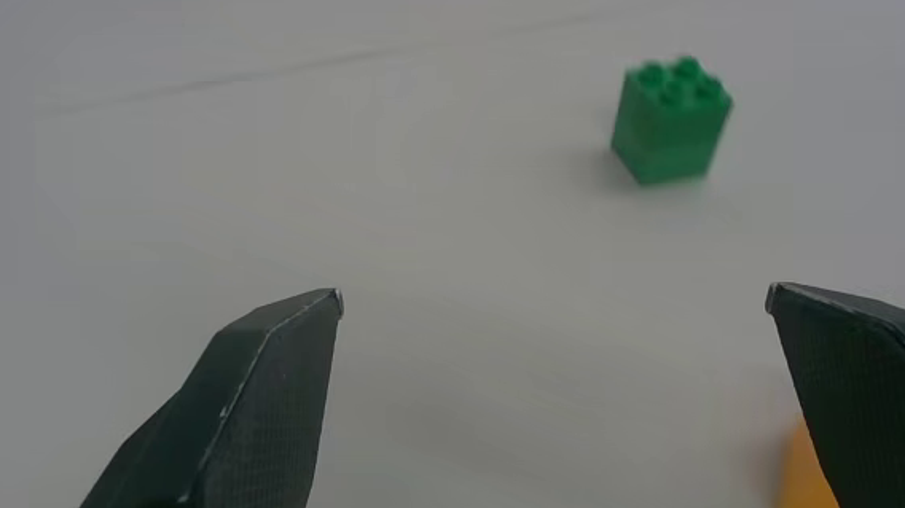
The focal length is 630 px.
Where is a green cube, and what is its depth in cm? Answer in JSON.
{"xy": [673, 107], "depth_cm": 22.7}
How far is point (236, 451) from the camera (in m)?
0.06
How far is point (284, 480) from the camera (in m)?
0.07
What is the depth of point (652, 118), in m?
0.23
